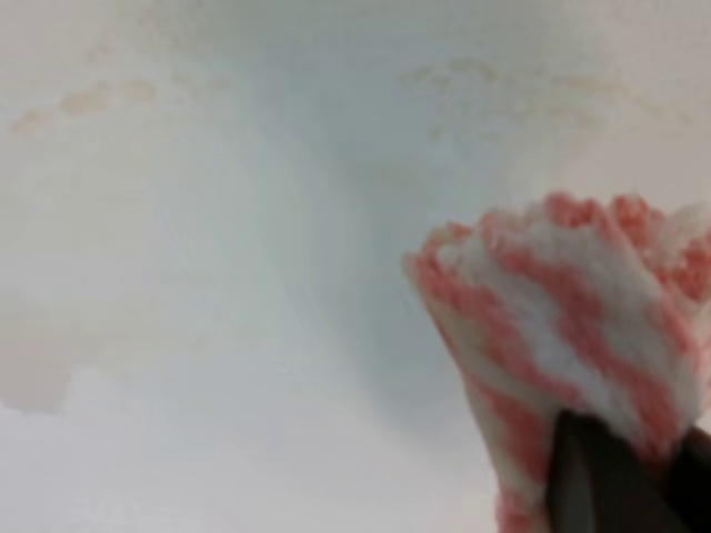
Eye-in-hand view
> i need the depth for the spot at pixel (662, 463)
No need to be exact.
8 cm.
